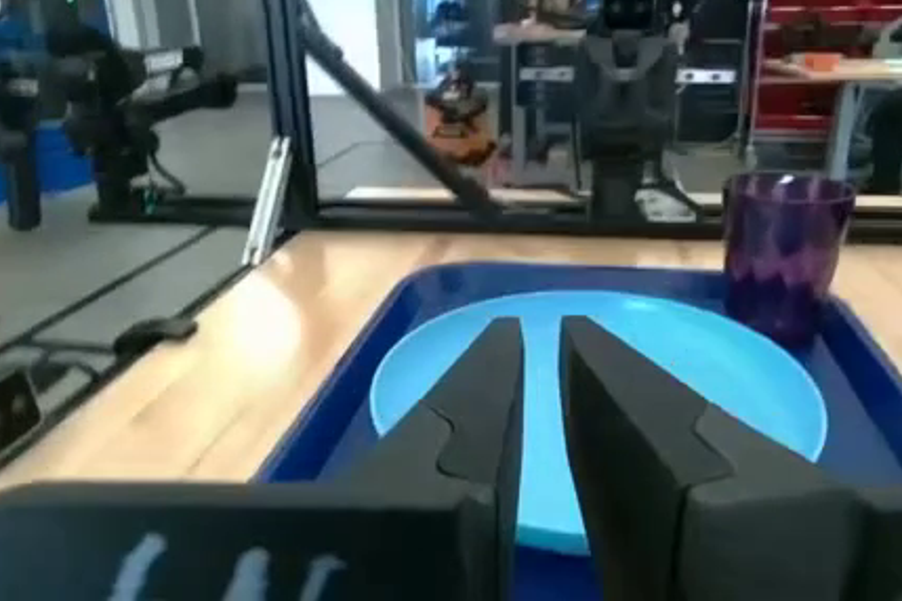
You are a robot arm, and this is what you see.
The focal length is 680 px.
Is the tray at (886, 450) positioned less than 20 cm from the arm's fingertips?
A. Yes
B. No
B. No
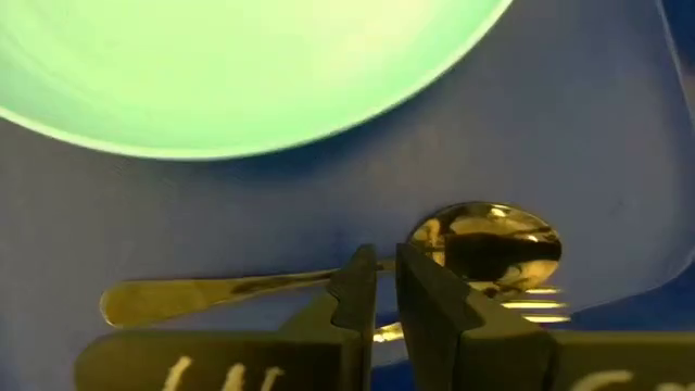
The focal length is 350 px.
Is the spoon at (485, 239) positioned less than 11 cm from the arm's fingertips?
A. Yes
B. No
A. Yes
